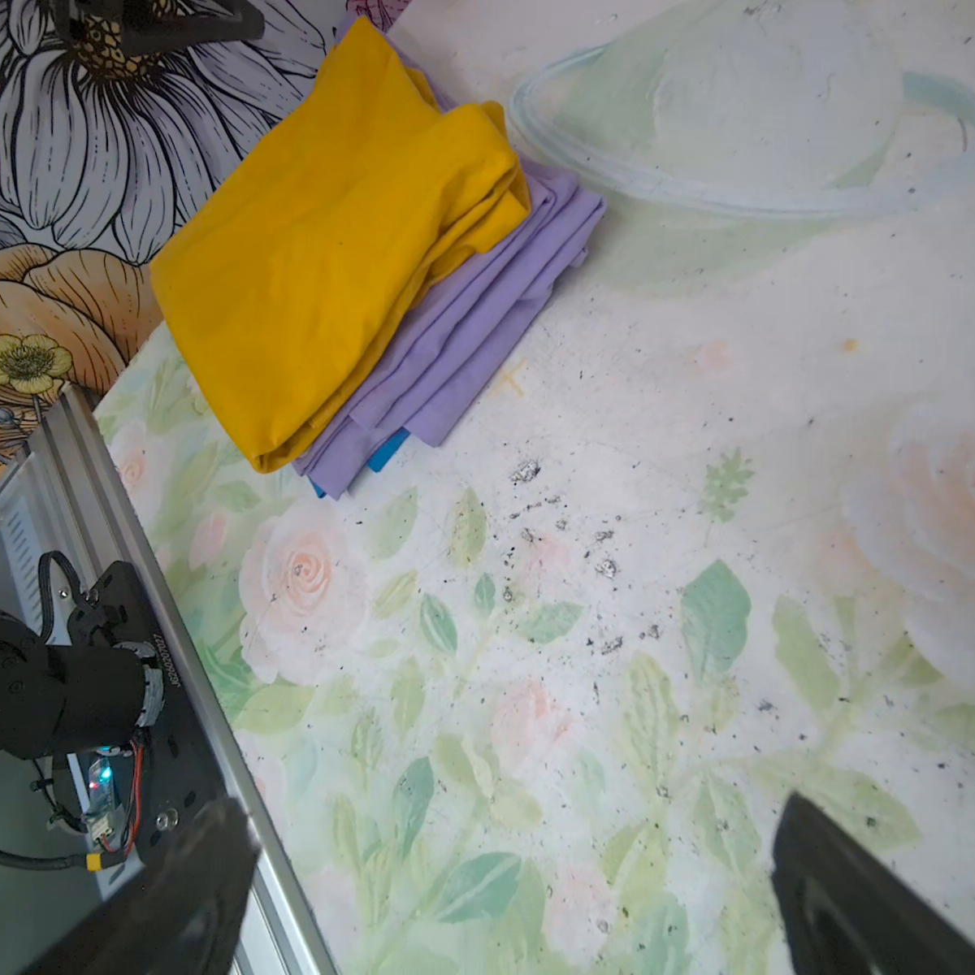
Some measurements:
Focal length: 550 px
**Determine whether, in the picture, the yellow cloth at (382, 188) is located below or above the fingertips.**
above

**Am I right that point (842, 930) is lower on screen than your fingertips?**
yes

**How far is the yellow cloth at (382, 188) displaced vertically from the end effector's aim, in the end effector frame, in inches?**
4.0 up

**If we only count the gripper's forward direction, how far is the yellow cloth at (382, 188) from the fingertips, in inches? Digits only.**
10.4

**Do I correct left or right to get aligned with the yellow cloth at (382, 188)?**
left

